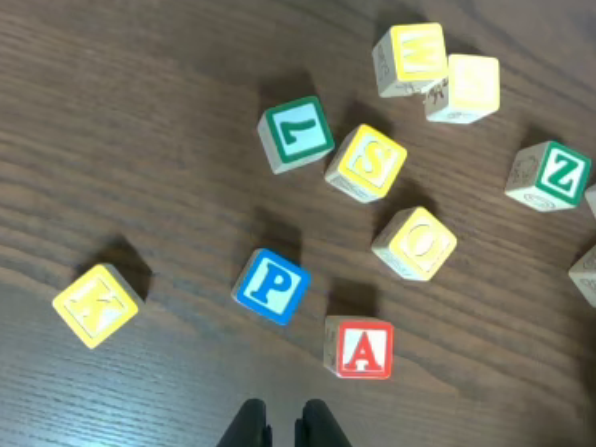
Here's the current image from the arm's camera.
depth from camera for the point at (378, 119)
Report lengths in inches.
about 12.3 inches
What is the depth value of the point at (228, 153)? Report lengths in inches.
about 11.6 inches
Tell me the distance between the camera and the point at (327, 399). Report lengths in inches.
about 11.6 inches
What's the distance to the point at (127, 87) from the camera position? Report lengths in inches.
about 11.2 inches
Camera distance of the point at (507, 124)? Report lengths in inches.
about 13.0 inches
Say the depth of the point at (330, 212). Report lengths in inches.
about 11.9 inches
distance from camera to the point at (532, 398)? Report lengths in inches.
about 12.6 inches
